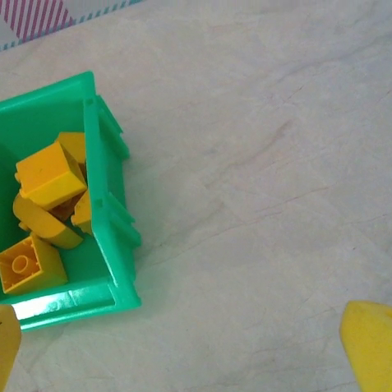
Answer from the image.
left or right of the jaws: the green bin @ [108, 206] left
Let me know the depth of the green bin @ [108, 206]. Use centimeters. roughly 20.5 cm
